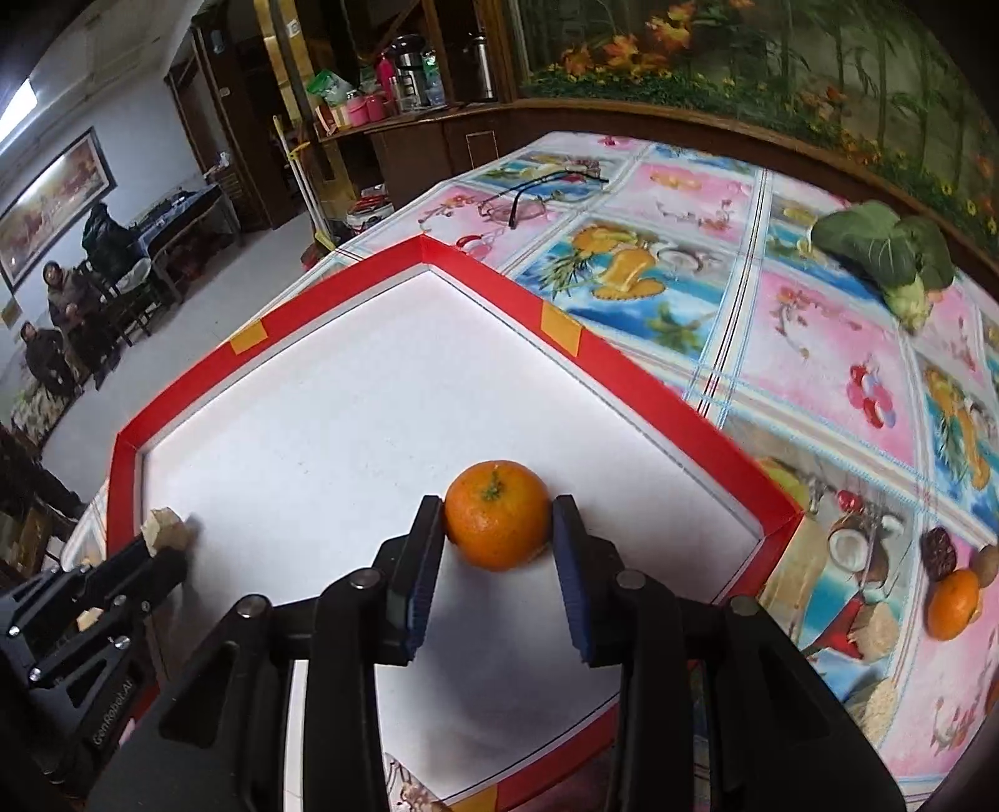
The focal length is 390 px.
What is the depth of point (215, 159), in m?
2.582
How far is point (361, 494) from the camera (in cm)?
14.8
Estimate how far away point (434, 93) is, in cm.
107.4
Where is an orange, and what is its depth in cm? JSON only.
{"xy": [497, 508], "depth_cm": 10.4}
